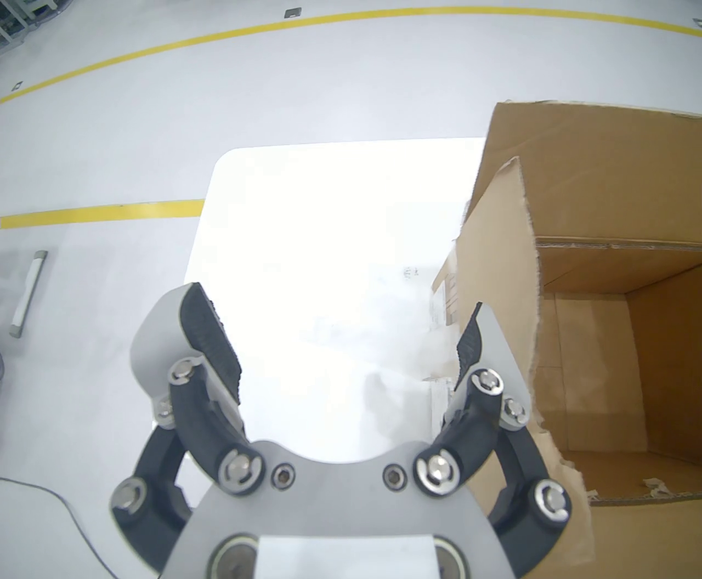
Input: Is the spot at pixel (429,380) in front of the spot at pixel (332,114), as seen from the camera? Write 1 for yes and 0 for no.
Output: 1
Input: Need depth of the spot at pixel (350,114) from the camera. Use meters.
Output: about 1.333 metres
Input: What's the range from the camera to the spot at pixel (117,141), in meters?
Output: about 1.501 metres
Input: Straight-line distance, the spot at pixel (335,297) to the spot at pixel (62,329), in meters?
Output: about 1.543 metres
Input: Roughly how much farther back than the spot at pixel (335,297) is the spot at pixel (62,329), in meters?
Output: about 0.743 metres
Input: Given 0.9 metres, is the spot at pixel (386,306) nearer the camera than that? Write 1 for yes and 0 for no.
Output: 1
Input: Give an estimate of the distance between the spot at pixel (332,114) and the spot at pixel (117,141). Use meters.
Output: about 1.337 metres
